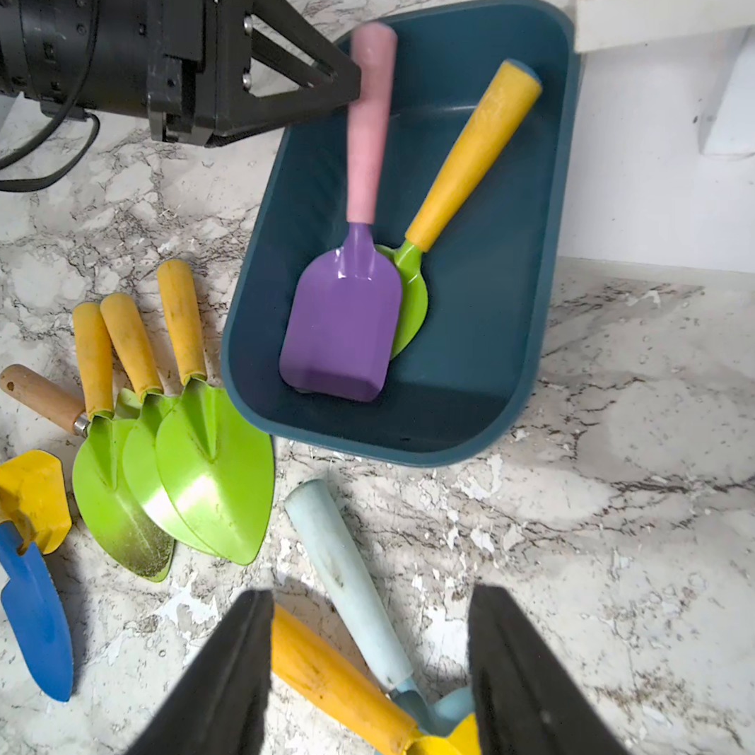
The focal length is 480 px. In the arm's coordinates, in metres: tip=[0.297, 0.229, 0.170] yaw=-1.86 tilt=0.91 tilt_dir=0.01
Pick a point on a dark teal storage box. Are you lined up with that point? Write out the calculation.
Dark teal storage box: pixel (461, 380)
Spot straight below the gripper: (474, 586)
Offset right in the image ≈ 0.002 m
Offset up in the image ≈ 0.099 m
Image right, in the arm's axes = (cos(yaw), sin(yaw)) = (cos(-1.86), sin(-1.86)) = (-0.285, -0.958)
Image up, in the arm's axes = (-sin(yaw), cos(yaw)) = (0.958, -0.285)
Move = offset right × image right + offset up × image up = 0.002 × (-0.285, -0.958) + 0.099 × (0.958, -0.285) = (0.094, -0.030) m
Target = tip + move = (0.297, 0.229) + (0.094, -0.030) = (0.391, 0.199) m
Length of the move = √(0.094² + (-0.030)²) = 0.099 m
Lined up (within 0.02 m)? 0.099 ≥ 0.02, so no
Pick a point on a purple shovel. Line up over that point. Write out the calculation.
Purple shovel: pixel (348, 297)
Spot straight below the gripper: (474, 586)
Offset right in the image ≈ -0.055 m
Offset up in the image ≈ 0.142 m
Image right, in the arm's axes = (cos(yaw), sin(yaw)) = (cos(-1.86), sin(-1.86)) = (-0.285, -0.958)
Image up, in the arm's axes = (-sin(yaw), cos(yaw)) = (0.958, -0.285)
Move = offset right × image right + offset up × image up = -0.055 × (-0.285, -0.958) + 0.142 × (0.958, -0.285) = (0.152, 0.012) m
Target = tip + move = (0.297, 0.229) + (0.152, 0.012) = (0.449, 0.241) m
Length of the move = √(0.152² + 0.012²) = 0.152 m
Lined up before the move (within 0.02 m)? 0.152 ≥ 0.02, so no
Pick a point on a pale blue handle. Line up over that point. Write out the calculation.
Pale blue handle: pixel (334, 554)
Spot straight below the gripper: (474, 586)
Offset right in the image ≈ -0.067 m
Offset up in the image ≈ 0.014 m
Image right, in the arm's axes = (cos(yaw), sin(yaw)) = (cos(-1.86), sin(-1.86)) = (-0.285, -0.958)
Image up, in the arm's axes = (-sin(yaw), cos(yaw)) = (0.958, -0.285)
Move = offset right × image right + offset up × image up = -0.067 × (-0.285, -0.958) + 0.014 × (0.958, -0.285) = (0.033, 0.060) m
Target = tip + move = (0.297, 0.229) + (0.033, 0.060) = (0.330, 0.289) m
Length of the move = √(0.033² + 0.060²) = 0.068 m
Lined up before the move (within 0.02 m)? 0.068 ≥ 0.02, so no
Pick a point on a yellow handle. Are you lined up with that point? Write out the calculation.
Yellow handle: pixel (512, 92)
Spot straight below the gripper: (474, 586)
Offset right in the image ≈ 0.047 m
Offset up in the image ≈ 0.225 m
Image right, in the arm's axes = (cos(yaw), sin(yaw)) = (cos(-1.86), sin(-1.86)) = (-0.285, -0.958)
Image up, in the arm's axes = (-sin(yaw), cos(yaw)) = (0.958, -0.285)
Move = offset right × image right + offset up × image up = 0.047 × (-0.285, -0.958) + 0.225 × (0.958, -0.285) = (0.202, -0.109) m
Target = tip + move = (0.297, 0.229) + (0.202, -0.109) = (0.499, 0.120) m
Length of the move = √(0.202² + (-0.109)²) = 0.230 m
Lined up (within 0.02 m)? 0.230 ≥ 0.02, so no
